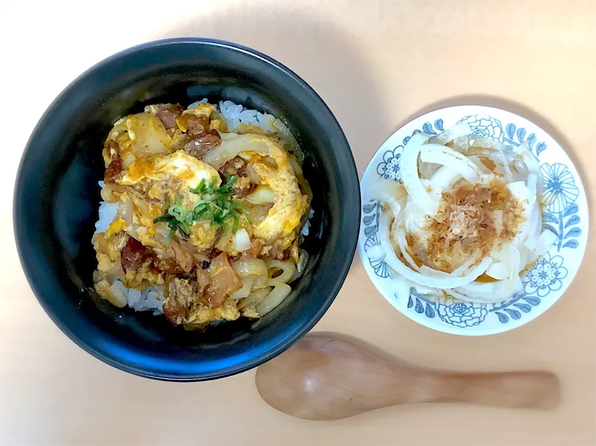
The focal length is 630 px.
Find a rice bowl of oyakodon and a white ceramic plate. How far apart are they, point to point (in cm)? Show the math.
Rice bowl of oyakodon: pixel (185, 210), depth ≈ 29.8 cm
White ceramic plate: pixel (554, 219), depth ≈ 34.5 cm
Difference across the image ≈ 19.4 cm
Depth difference = 34.5 - 29.8 = 4.7 cm
Total distance = sqrt(difference across the image^2 + depth difference^2) = sqrt(19.4^2 + 4.7^2) = 20.0 cm
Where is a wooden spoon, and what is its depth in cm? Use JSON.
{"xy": [385, 382], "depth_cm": 35.0}
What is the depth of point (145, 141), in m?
0.305
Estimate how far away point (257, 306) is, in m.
0.315
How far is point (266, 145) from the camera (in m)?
0.300
